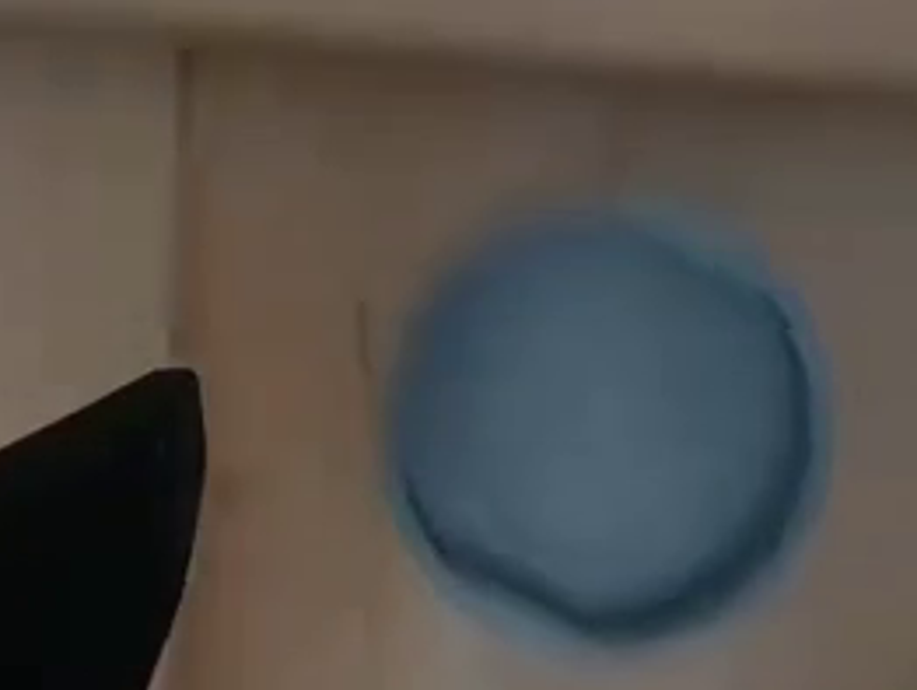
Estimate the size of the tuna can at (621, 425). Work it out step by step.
Physical size ≈ 6.5 cm
Endpoints: (390, 425), (824, 425)
Size in pixels = 824 − 390 = 434 px
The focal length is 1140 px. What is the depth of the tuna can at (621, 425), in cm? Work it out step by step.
Distance = focal length × physical size ÷ size in pixels = 1140 × 6.5 ÷ 434 = 17.1 cm
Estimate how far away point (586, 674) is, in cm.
19.5
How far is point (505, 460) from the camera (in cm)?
16.8
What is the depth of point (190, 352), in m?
0.18
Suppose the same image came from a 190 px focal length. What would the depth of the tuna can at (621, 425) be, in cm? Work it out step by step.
Distance = focal length × physical size ÷ size in pixels = 190 × 6.5 ÷ 434 = 2.8 cm
